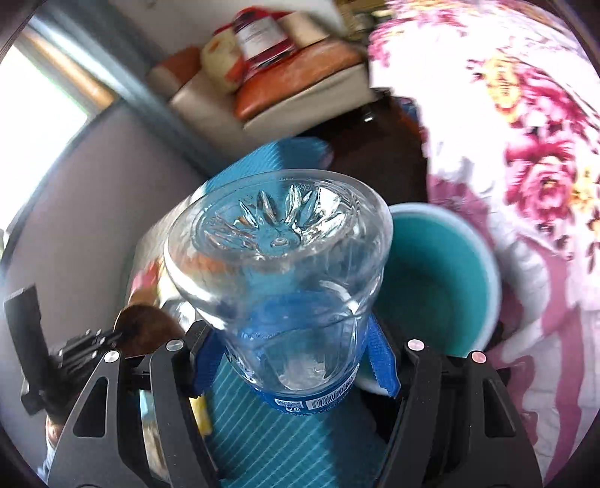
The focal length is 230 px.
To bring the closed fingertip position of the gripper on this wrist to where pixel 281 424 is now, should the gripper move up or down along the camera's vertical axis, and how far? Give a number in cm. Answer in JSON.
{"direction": "down", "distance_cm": 14.8}

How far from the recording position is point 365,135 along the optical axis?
1050 millimetres

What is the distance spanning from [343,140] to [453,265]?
0.987 m

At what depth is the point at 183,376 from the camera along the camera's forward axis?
6.2 centimetres

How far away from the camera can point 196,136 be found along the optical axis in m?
0.936

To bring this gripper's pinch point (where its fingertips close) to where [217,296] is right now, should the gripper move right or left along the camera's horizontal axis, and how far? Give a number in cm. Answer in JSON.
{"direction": "left", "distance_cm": 2.4}

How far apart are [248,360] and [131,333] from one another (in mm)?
203

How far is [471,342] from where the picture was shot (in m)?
0.189

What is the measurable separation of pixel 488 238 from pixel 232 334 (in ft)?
1.549

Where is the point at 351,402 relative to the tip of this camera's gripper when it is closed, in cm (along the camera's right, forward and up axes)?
(6.8, 10.2, -16.3)

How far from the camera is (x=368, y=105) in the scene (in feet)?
3.363

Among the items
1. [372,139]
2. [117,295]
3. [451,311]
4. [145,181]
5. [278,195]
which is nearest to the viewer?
[278,195]

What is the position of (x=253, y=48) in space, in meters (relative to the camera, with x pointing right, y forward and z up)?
(-0.228, 0.896, 1.031)

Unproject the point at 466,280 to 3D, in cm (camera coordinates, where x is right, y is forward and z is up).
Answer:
(25.0, 26.9, -5.5)

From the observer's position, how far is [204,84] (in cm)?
91.8

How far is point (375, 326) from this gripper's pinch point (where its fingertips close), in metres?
0.053

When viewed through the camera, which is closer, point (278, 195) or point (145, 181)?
point (278, 195)

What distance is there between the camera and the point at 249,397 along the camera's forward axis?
0.698 feet

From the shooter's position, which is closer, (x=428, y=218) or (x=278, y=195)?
(x=278, y=195)

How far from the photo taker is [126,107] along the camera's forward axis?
0.747m

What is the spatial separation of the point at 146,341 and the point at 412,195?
908mm

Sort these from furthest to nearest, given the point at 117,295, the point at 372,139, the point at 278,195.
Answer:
the point at 372,139 → the point at 117,295 → the point at 278,195

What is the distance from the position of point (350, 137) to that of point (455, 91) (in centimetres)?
92.2

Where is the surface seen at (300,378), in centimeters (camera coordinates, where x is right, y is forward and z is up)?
(0.2, 8.3, -5.6)

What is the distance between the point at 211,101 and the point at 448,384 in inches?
46.17

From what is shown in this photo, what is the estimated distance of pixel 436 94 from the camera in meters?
0.274

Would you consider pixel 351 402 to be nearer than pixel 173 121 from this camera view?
Yes
